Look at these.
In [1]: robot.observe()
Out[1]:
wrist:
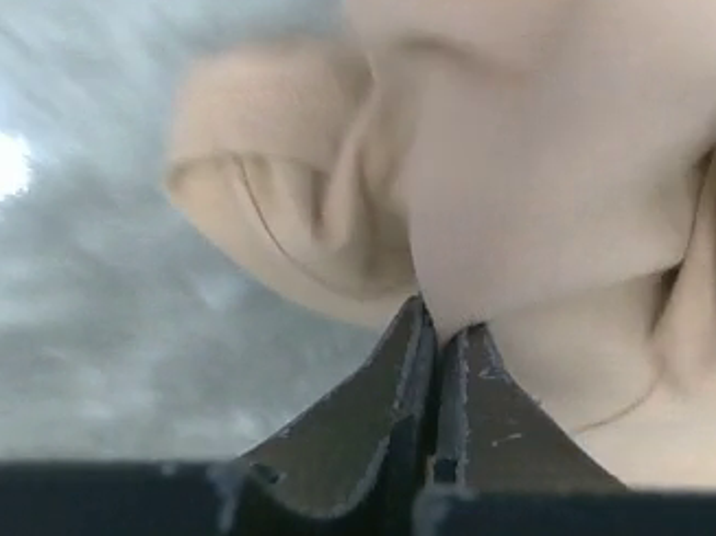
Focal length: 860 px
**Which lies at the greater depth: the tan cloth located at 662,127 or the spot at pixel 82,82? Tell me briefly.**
The more distant is the spot at pixel 82,82.

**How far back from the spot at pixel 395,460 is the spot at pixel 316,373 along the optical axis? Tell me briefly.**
16.6 centimeters, approximately.

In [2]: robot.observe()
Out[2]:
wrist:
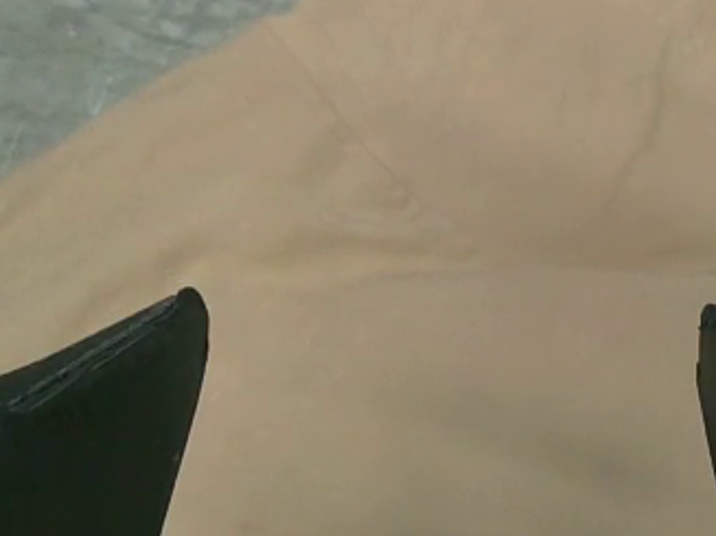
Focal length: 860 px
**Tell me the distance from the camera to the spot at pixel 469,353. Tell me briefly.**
That's 32.7 centimeters.

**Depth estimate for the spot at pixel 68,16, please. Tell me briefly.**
Depth: 33.4 centimeters.

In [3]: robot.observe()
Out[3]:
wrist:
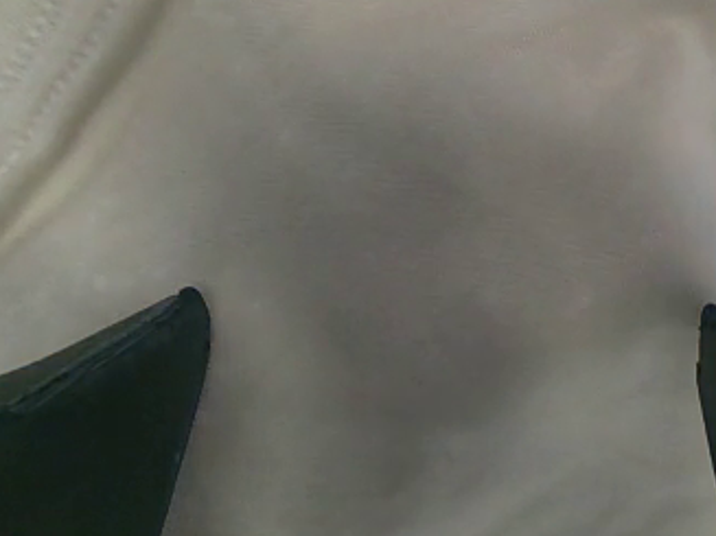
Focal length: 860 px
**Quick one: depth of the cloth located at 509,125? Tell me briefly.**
Somewhere near 16.4 centimeters.

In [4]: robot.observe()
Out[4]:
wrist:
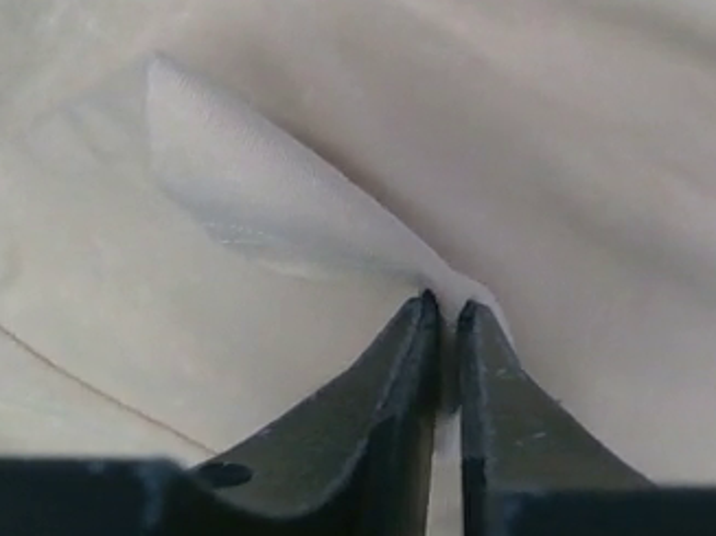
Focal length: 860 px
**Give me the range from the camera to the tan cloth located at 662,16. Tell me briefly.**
Approximately 24.4 centimeters.

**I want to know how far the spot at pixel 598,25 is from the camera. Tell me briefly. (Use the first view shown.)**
17.8 centimeters or so.

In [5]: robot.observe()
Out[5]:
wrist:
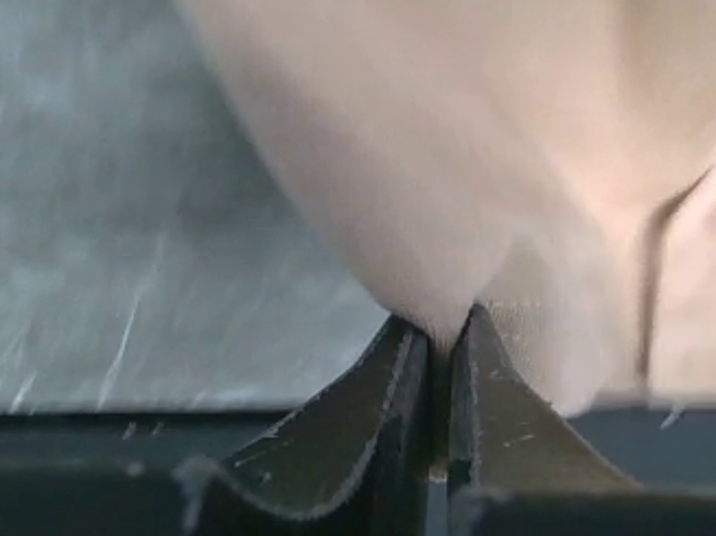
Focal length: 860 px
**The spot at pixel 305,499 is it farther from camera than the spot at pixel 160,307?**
No

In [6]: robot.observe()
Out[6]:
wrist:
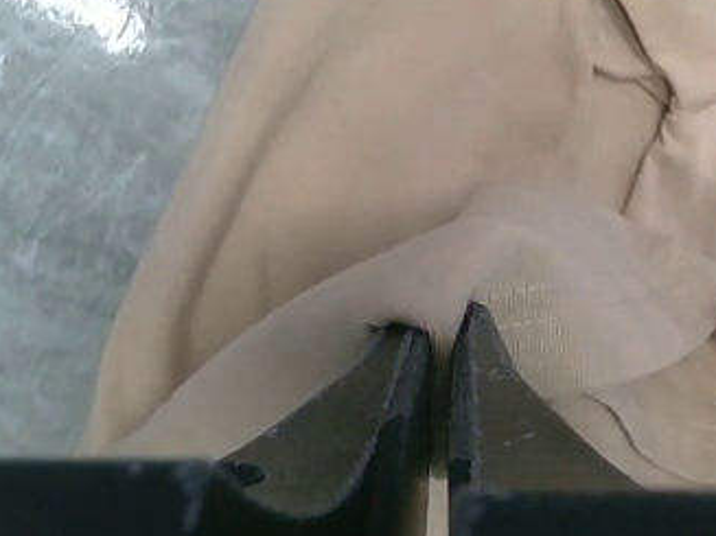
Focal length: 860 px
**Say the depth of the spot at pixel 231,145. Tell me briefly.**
The depth is 25.3 centimeters.

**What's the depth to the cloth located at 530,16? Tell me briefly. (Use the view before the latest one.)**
Roughly 17.8 centimeters from the viewpoint.

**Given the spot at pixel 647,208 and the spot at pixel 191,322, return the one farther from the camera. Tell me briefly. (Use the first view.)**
The spot at pixel 191,322 is deeper.

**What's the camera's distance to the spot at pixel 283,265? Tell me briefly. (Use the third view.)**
It's 17.2 centimeters away.

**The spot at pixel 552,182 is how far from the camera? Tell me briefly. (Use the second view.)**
Somewhere near 33.2 centimeters.

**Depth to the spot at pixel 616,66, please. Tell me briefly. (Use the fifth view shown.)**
18.8 centimeters.

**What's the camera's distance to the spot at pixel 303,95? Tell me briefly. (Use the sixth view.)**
Estimated at 25.7 centimeters.

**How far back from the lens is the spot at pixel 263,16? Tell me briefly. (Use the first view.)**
Close to 21.3 centimeters.

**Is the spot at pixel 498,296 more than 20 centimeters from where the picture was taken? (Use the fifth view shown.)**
No

